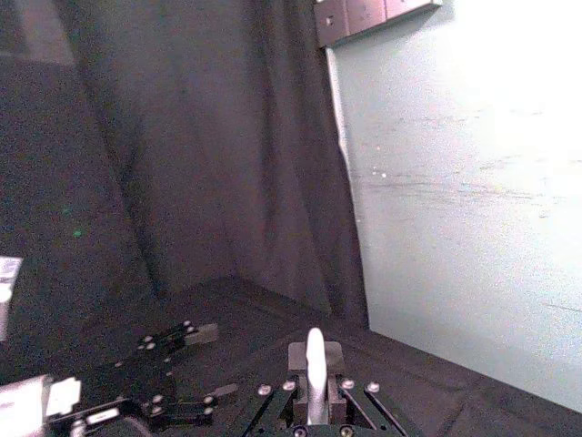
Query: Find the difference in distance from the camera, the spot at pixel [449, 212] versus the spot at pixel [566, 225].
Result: roughly 14.2 cm
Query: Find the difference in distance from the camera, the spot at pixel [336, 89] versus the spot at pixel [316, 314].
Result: roughly 21.2 cm
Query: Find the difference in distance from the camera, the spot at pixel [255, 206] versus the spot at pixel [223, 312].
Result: roughly 16.5 cm
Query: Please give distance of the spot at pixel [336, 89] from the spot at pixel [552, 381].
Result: roughly 72.9 cm
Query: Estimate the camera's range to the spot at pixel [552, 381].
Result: roughly 66.0 cm
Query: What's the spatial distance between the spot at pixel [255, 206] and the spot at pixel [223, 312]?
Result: roughly 27.1 cm
